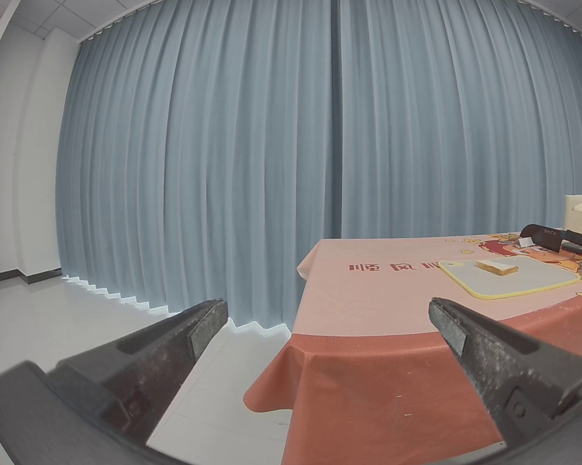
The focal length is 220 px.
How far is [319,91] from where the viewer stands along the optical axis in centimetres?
113.8

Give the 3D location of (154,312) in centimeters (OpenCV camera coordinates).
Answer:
(-112.5, 67.6, 165.4)

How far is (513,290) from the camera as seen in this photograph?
0.794 ft

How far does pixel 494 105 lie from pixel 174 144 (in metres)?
2.272

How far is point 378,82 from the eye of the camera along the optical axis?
1061mm

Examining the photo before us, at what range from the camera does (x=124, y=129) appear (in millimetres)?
1444

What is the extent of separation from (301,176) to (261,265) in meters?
0.602

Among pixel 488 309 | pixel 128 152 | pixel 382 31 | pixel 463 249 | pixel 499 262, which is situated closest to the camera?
pixel 488 309

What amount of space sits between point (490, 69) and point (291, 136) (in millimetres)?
1543

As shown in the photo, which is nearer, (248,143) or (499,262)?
(499,262)

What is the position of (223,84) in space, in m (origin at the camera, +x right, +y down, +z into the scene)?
(-0.494, -0.985, 1.272)

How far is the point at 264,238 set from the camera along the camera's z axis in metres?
1.362

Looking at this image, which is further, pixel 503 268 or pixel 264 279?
pixel 264 279

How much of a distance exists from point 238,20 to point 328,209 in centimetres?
155.8

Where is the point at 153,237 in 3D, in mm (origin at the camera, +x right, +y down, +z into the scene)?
(-1046, 61, 1557)

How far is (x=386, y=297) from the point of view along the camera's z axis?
12.45 inches

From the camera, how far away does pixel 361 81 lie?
1096 mm

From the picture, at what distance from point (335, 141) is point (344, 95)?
29.0cm

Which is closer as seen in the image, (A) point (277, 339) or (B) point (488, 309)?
(B) point (488, 309)

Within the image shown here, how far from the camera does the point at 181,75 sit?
4.282 ft

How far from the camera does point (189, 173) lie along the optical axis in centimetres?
140.8

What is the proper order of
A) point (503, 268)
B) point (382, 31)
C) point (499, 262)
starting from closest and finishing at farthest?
point (503, 268), point (499, 262), point (382, 31)

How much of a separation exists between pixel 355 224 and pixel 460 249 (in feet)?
2.416
